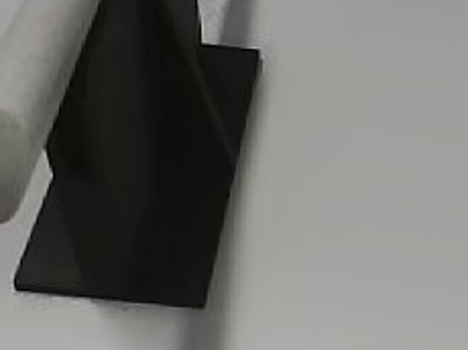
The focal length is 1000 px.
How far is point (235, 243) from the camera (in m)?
0.437
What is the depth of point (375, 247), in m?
0.440
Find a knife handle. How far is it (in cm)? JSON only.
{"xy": [31, 66], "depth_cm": 28.9}
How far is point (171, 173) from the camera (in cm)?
44.6
